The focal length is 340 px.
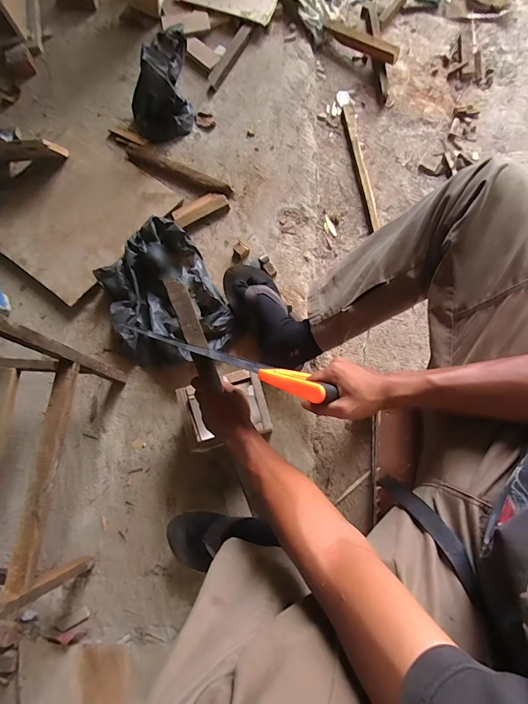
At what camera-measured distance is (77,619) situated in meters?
0.63

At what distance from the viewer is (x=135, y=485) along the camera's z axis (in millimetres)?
698

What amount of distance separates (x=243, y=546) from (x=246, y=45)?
4.044 feet

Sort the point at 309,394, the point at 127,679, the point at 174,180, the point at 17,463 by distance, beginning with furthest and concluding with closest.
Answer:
1. the point at 174,180
2. the point at 17,463
3. the point at 127,679
4. the point at 309,394

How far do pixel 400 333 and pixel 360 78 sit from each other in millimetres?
734

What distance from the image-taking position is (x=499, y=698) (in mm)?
164

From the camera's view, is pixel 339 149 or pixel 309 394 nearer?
pixel 309 394

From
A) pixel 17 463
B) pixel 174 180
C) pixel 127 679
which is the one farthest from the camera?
pixel 174 180

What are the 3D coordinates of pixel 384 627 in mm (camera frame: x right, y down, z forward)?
(86, 196, 222)

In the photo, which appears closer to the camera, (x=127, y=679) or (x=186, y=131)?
(x=127, y=679)

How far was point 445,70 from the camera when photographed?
3.276 feet

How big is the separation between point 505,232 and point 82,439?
83.4 cm

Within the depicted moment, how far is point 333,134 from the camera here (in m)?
0.95

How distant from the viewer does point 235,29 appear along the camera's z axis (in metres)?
1.00

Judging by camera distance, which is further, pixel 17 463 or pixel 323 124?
pixel 323 124

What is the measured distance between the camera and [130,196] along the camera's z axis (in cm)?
88.4

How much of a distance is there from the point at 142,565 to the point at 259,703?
541mm

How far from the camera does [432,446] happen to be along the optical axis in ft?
1.49

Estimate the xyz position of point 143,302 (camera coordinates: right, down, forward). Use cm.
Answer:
(-25.9, -10.3, 74.7)

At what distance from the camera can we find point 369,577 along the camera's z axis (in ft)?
0.86

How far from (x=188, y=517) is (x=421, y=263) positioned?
577 mm

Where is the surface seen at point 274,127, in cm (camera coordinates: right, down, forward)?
(3.1, -58.3, 92.9)

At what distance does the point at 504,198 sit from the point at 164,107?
822 mm
